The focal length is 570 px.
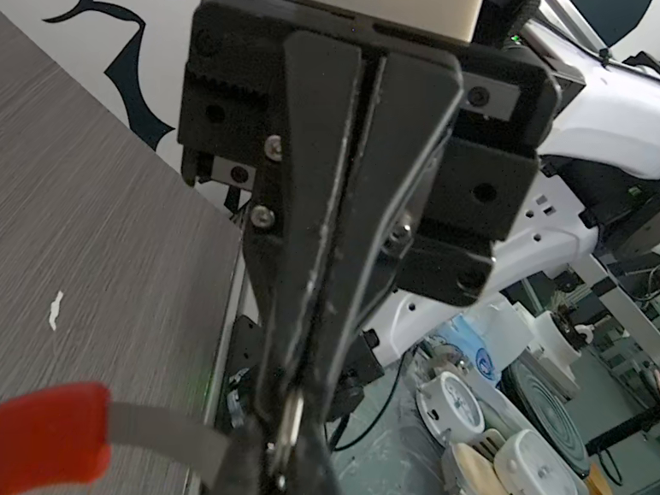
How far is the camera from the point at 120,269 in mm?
523

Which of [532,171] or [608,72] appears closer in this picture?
[532,171]

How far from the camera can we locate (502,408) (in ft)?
2.790

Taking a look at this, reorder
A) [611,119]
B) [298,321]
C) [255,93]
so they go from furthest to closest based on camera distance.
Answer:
[611,119], [255,93], [298,321]

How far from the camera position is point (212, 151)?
17.2 centimetres

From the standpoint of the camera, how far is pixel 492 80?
157 mm

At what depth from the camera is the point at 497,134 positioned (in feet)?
0.540

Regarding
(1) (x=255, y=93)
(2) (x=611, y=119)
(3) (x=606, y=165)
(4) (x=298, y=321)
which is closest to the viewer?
(4) (x=298, y=321)

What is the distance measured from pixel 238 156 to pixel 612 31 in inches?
26.04

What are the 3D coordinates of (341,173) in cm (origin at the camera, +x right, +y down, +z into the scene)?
(0.2, -1.6, 12.2)

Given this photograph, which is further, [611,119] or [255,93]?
[611,119]

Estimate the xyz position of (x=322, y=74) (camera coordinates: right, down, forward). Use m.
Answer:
(-0.002, -0.038, 0.131)

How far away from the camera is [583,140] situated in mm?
356

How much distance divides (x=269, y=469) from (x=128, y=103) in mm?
706

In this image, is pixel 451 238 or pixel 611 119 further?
pixel 611 119

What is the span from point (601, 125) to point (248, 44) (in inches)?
11.05

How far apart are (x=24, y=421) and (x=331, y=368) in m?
0.070

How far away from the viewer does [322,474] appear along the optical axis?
0.277ft

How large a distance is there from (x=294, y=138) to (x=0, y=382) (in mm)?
350

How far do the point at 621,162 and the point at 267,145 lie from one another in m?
0.316

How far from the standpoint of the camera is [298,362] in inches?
3.99

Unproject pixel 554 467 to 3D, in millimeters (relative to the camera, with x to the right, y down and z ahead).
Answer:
(275, 246, 815)

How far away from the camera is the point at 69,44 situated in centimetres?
67.2
